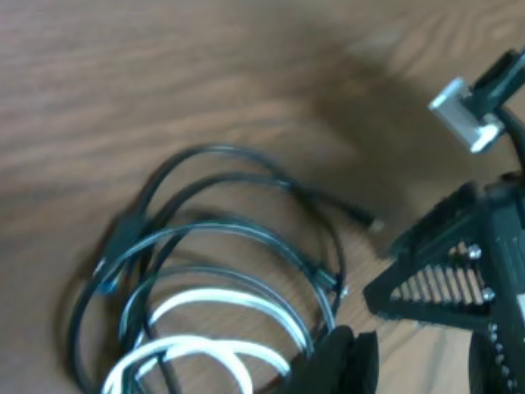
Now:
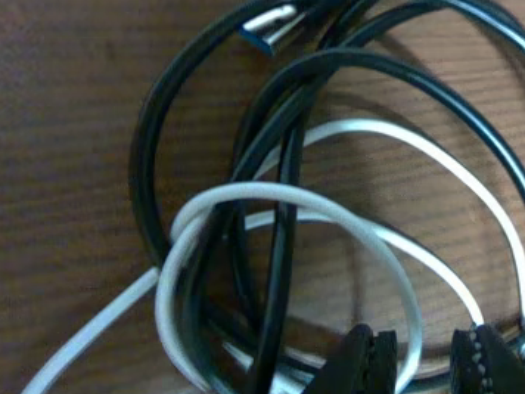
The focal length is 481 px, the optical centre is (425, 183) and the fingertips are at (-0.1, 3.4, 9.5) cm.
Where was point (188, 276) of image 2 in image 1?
out of view
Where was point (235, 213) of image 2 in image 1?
[132, 369]
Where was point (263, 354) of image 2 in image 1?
out of view
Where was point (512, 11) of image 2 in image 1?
[229, 208]
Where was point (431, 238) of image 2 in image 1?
[237, 335]
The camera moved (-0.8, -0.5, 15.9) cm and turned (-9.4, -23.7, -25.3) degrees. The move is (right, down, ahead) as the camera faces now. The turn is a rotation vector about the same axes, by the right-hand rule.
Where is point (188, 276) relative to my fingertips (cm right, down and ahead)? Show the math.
Match in image 1: out of view, so can't triangulate
Estimated depth ≈ 10.5 cm
Right of the camera = (x − centre x) × depth / focal length = (188 − 425) × 10.5 / 481 = -5.2 cm
Down from the camera = (y − centre y) × depth / focal length = (276 − 183) × 10.5 / 481 = 2.0 cm
From the fingertips = (right, down, depth) − fingertips = (-5.2, 2.0, 10.5) − (-0.1, 3.4, 9.5) = (-5.1, -1.4, 1.0) cm
Would the fingertips close on that exact spot? no
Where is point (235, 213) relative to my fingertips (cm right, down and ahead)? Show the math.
Match in image 1: (132, 369)
Lens distortion: small
Corrected for the turn = (132, 369) rotated by (9.4, 23.7, 25.3) degrees = (335, 186)
Parallax in x = 335 − 235 = 100 px
Pixels from centre = 335 − 425 = -90 px
Depth = (focal length × move right − pixels from centre × move ahead) / parallax = (481 × (-0.8) − (-90) × 15.9) / 100 = (-384.8 − (-1431)) / 100 = 1046.2 / 100 = 10.5 cm
Right of the camera = (x − centre x) × depth / focal length = (235 − 425) × 10.5 / 481 = -4.1 cm
Down from the camera = (y − centre y) × depth / focal length = (213 − 183) × 10.5 / 481 = 0.7 cm
From the fingertips = (right, down, depth) − fingertips = (-4.1, 0.7, 10.5) − (-0.1, 3.4, 9.5) = (-4.0, -2.7, 1.0) cm
Would the fingertips close on that exact spot? no
